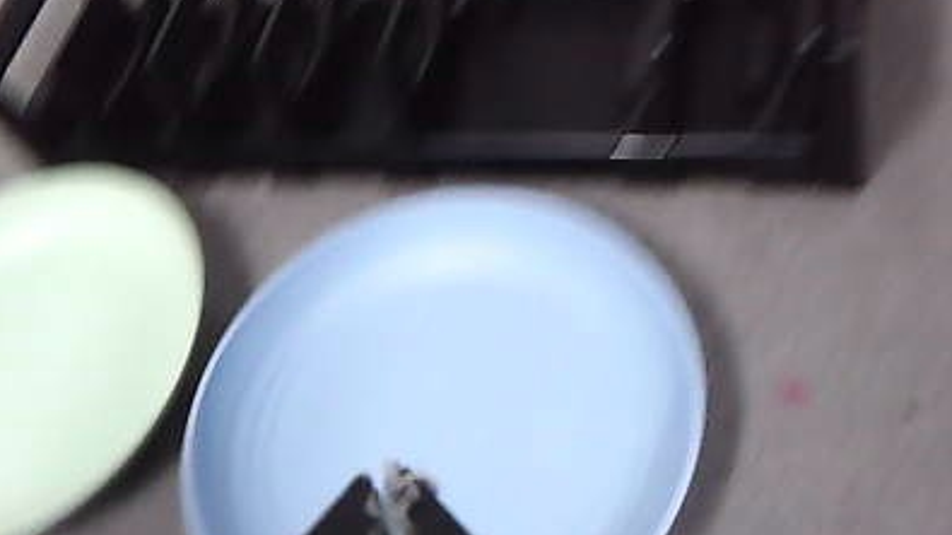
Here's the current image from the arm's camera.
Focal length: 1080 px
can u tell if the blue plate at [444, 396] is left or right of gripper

right

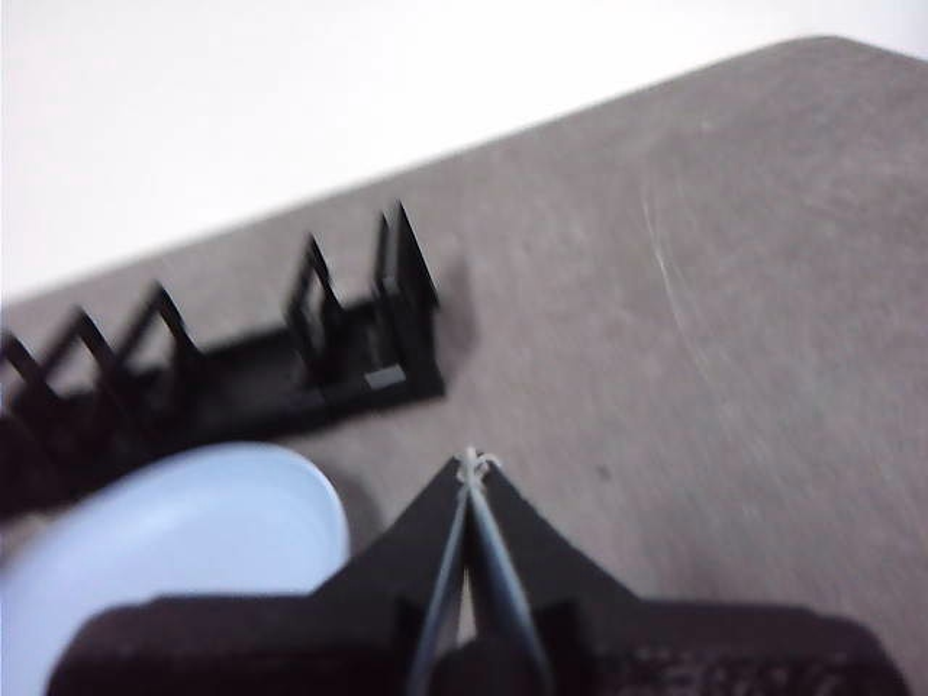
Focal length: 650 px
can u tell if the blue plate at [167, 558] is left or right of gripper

left

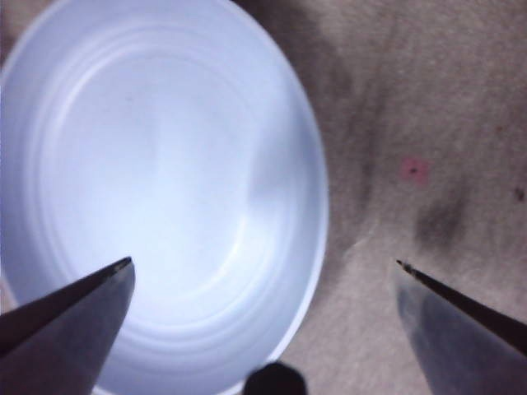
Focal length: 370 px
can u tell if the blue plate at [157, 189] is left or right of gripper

left

